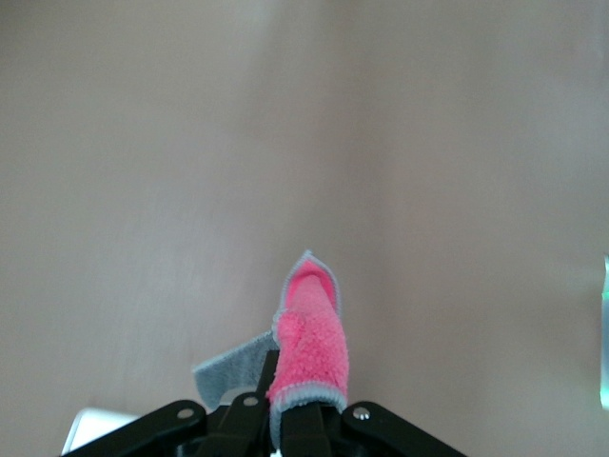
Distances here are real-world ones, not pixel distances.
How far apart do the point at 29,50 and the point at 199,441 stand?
50.0 cm

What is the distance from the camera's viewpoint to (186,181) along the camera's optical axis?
1.354ft

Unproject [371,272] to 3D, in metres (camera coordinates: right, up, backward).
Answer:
(0.074, -0.046, -0.426)

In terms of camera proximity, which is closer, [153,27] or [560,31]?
[153,27]

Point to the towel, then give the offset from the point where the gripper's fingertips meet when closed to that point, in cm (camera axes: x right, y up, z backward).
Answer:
(311, 347), offset (1.2, 2.2, 3.4)

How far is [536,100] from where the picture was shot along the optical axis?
55.1 centimetres

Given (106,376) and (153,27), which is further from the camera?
(153,27)

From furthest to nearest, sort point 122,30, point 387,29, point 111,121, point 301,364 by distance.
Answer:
point 387,29
point 122,30
point 111,121
point 301,364

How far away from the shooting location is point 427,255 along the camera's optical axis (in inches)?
17.57

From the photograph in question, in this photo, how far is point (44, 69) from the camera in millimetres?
415

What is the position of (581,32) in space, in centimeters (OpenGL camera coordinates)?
(45.7, 33.3, -61.1)

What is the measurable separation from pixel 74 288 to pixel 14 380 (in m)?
0.092

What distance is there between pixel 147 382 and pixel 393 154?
38.0cm

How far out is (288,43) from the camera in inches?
19.32

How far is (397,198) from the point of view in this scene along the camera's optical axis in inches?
18.08

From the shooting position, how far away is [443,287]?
0.439 meters

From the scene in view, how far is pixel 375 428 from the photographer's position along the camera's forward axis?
10.2 cm

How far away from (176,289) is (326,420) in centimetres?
30.2
